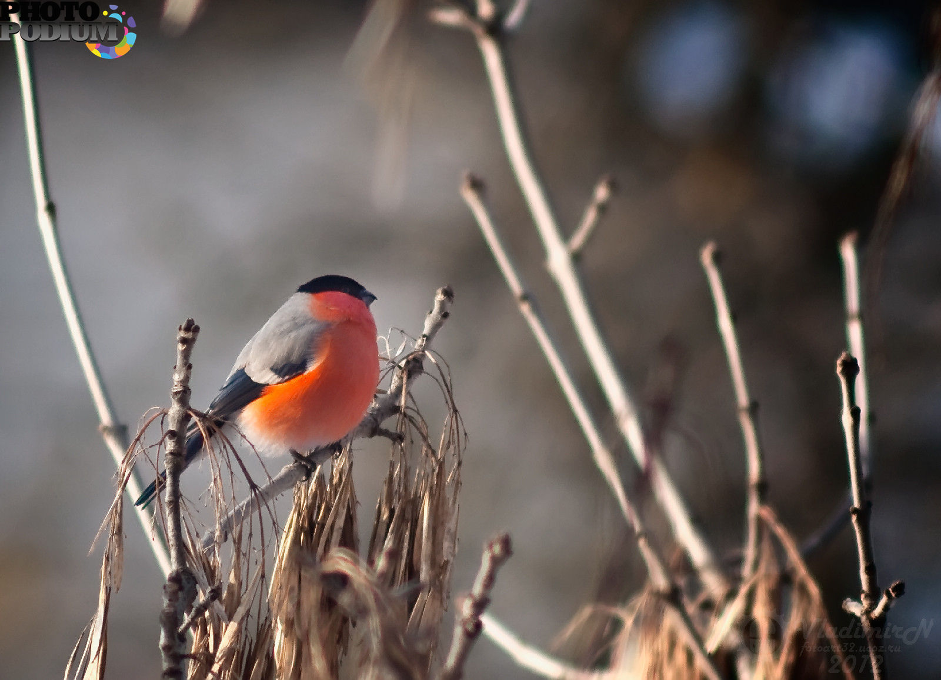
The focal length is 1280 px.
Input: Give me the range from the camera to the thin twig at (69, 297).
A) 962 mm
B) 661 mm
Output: B)
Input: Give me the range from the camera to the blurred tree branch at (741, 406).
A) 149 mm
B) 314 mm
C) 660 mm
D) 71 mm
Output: C)
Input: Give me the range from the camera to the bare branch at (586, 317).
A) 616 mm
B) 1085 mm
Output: A)
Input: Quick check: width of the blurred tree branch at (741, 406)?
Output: 9 mm
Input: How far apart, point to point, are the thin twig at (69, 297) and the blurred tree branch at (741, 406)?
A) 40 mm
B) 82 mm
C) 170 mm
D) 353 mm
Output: D)
